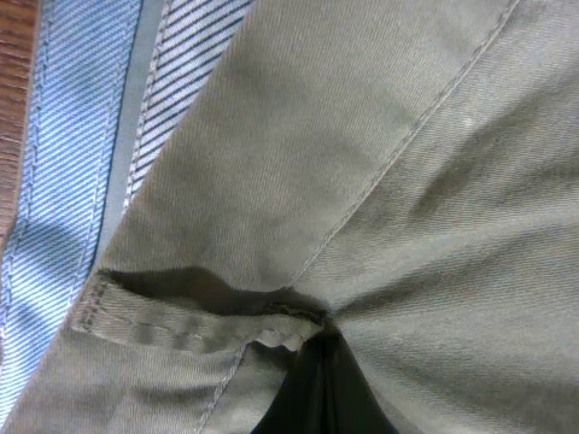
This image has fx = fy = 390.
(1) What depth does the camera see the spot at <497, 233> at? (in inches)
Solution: Approximately 3.4 inches.
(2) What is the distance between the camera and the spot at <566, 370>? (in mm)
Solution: Somewhere near 97 millimeters.
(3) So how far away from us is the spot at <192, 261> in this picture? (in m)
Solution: It's about 0.084 meters away.
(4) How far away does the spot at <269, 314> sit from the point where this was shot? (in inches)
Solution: Roughly 3.6 inches from the viewpoint.
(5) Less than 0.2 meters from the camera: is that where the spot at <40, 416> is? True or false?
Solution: True
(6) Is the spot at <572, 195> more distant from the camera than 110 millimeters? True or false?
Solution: False
